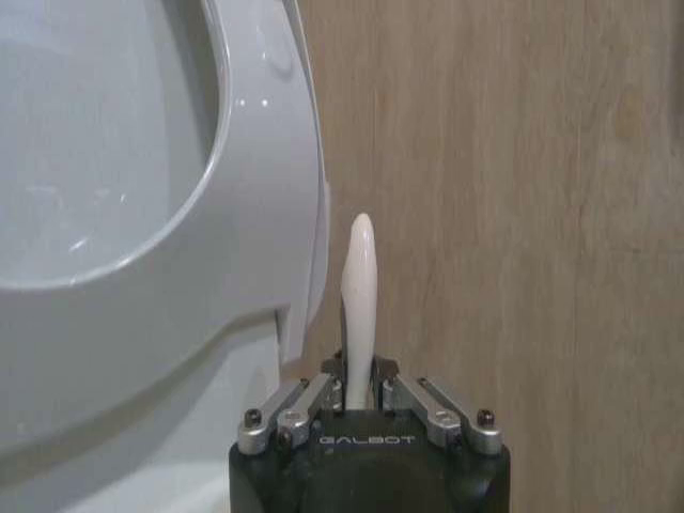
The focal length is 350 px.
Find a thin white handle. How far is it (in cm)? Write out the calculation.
Location: (359, 310)
Edge pixels: (343, 311), (375, 311)
Size in pixels = 375 - 343 = 32 px
Real size ~ 1.9 cm
Distance = focal length * real size / size in pixels = 350 * 1.9 / 32 = 20.8 cm
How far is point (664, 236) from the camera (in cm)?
38.4
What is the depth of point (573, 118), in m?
0.432
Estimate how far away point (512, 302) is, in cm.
47.6
